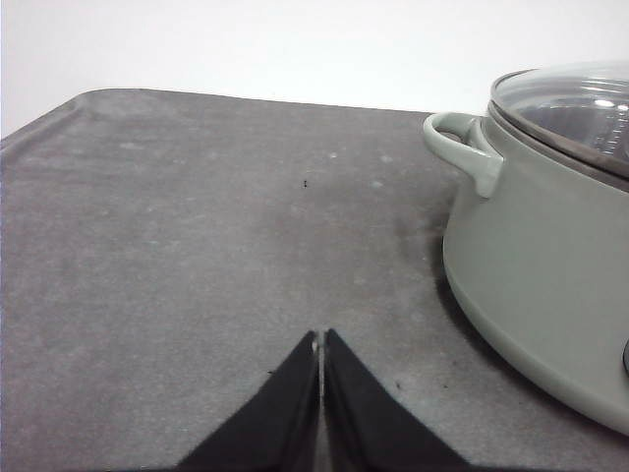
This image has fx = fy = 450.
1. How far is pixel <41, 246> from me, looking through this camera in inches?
13.7
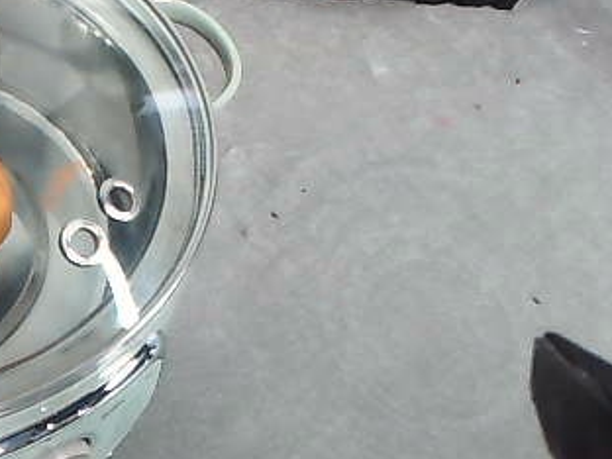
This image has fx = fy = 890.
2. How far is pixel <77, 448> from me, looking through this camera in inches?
12.1
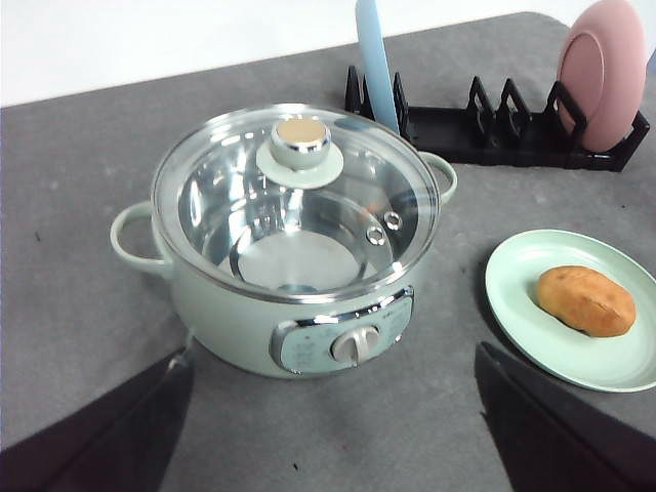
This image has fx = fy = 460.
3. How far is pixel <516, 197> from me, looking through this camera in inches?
25.1
